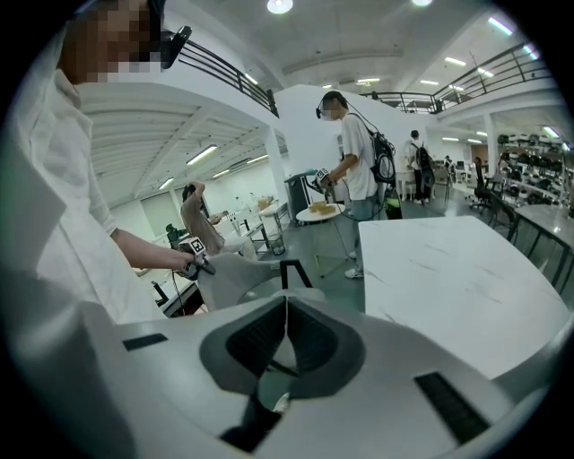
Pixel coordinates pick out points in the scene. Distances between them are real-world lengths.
straight-line distance the point at column 302, row 105 to the point at column 311, row 257:
3.83m
the point at column 313, row 165 camera depth:
3.38m
the point at column 367, row 194 or the point at column 310, row 194 in front:
The point at column 367, row 194
